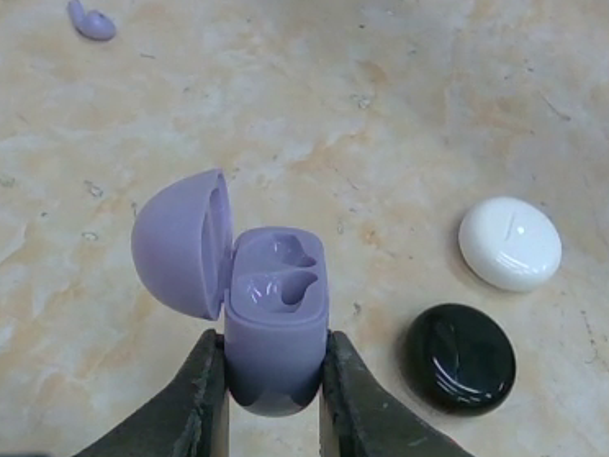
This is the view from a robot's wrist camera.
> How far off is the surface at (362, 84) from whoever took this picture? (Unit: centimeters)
about 36.7 cm
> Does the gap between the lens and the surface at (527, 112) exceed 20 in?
no
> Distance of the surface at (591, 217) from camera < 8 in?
no
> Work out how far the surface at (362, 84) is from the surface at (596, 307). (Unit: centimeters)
about 17.0 cm
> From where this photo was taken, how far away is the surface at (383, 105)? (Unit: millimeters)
about 362 mm
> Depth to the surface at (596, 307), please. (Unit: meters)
about 0.319 m
